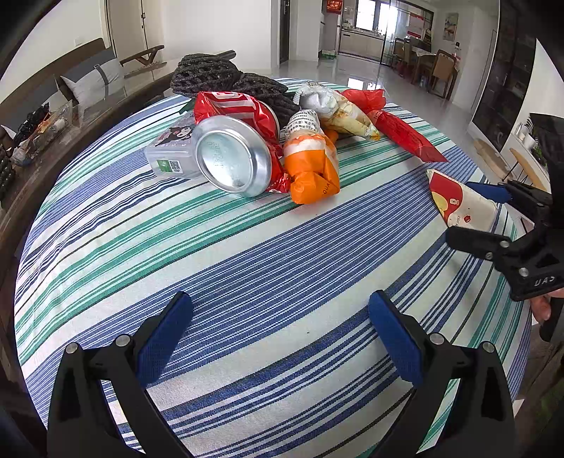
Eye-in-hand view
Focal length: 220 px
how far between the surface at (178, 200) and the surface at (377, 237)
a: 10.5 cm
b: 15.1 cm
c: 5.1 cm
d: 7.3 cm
b
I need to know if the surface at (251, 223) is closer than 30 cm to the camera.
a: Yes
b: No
a
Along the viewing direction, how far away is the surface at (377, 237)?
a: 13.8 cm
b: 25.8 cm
a
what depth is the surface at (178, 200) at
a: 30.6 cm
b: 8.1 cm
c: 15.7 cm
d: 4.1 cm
c
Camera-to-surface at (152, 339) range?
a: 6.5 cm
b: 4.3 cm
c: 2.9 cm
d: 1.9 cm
a
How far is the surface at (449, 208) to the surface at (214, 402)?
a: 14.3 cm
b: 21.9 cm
b
